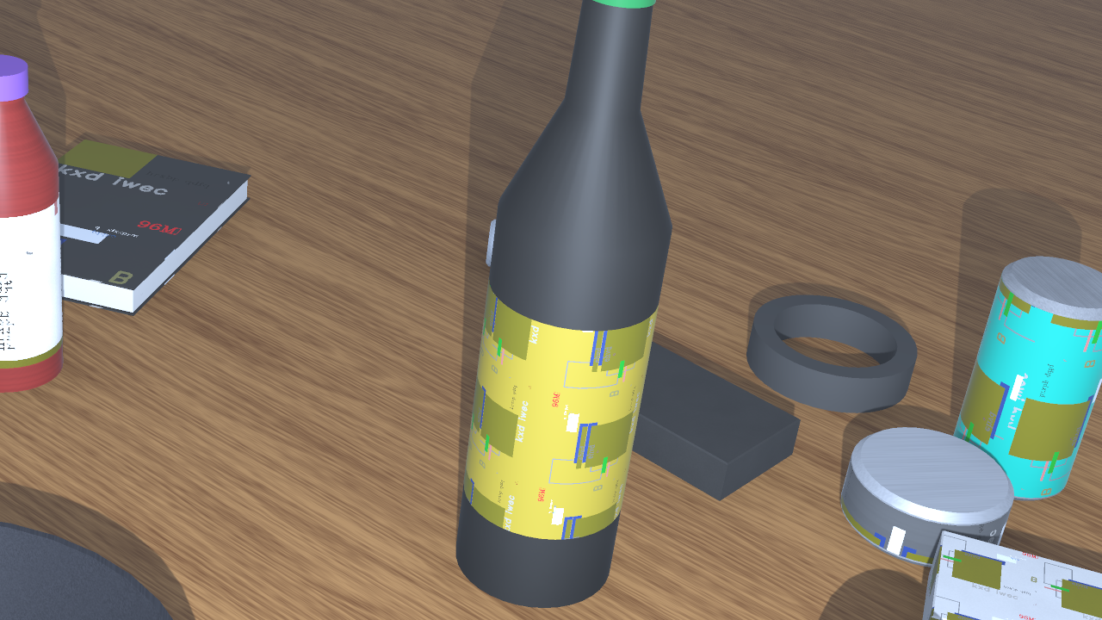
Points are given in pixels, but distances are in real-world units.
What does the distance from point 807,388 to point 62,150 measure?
54.8cm

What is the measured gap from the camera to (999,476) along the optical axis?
32.37 inches

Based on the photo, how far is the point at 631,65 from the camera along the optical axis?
0.635 metres

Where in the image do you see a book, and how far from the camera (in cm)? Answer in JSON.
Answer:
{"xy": [135, 221], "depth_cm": 98.5}

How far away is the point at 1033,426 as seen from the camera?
0.842 m

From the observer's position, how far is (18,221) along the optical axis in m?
0.791

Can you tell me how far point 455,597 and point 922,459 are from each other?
26.3 cm

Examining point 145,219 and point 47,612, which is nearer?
point 47,612

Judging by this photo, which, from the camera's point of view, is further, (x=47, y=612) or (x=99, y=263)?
(x=99, y=263)

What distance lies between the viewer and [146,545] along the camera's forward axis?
0.740m

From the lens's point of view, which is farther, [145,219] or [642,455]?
[145,219]

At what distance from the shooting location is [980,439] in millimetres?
862

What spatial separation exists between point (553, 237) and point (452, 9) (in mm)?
877

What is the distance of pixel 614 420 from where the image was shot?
696mm

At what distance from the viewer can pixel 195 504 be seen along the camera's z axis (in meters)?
0.772

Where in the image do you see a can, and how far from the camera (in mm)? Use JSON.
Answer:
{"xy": [923, 492], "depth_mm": 799}

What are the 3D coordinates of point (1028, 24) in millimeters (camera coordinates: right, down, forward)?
(510, -305, 1683)

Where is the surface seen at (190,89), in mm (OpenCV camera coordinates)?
(-281, -172, 1231)

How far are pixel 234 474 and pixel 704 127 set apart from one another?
0.623m
